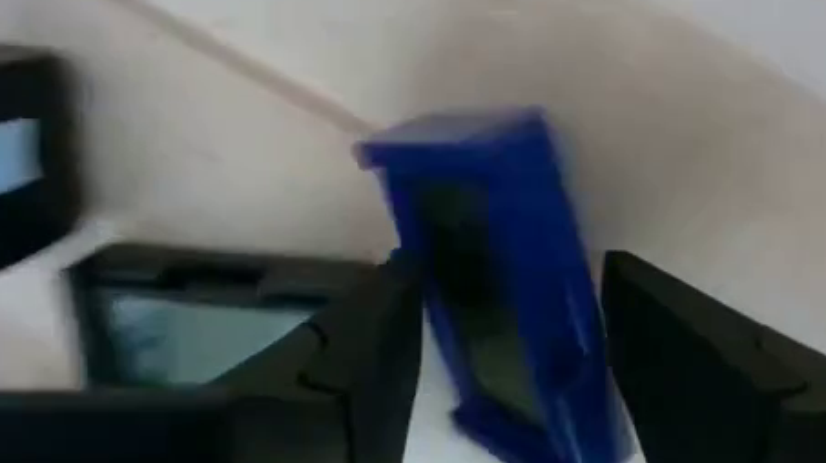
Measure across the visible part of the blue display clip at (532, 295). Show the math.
Actual size ≈ 3.0 cm
Edge pixels: (435, 330), (589, 275)
Apparent size = √((589 − 435)² + (330 − 275)²) = 164 px
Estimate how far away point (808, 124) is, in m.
0.102
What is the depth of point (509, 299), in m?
0.097
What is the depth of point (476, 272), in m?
0.099
